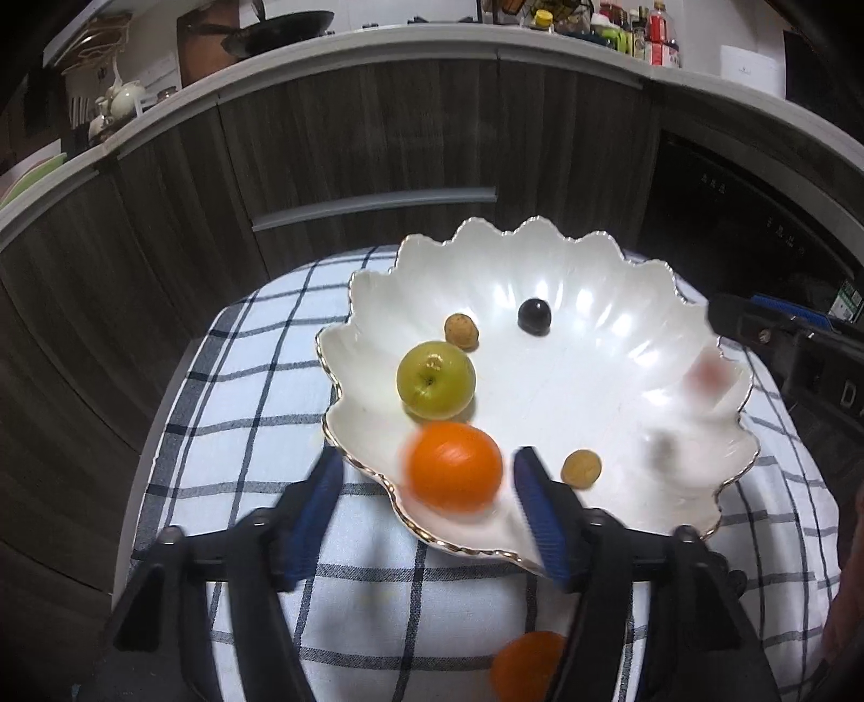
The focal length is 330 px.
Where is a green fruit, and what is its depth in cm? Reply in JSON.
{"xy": [436, 378], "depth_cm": 18.8}
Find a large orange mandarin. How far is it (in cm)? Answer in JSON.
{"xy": [454, 468], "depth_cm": 13.8}
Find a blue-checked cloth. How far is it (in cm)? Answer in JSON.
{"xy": [394, 618], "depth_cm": 13.9}
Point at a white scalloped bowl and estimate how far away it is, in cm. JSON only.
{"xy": [598, 383], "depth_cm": 22.7}
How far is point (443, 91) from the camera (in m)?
0.495
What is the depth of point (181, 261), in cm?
70.1
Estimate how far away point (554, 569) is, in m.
0.069
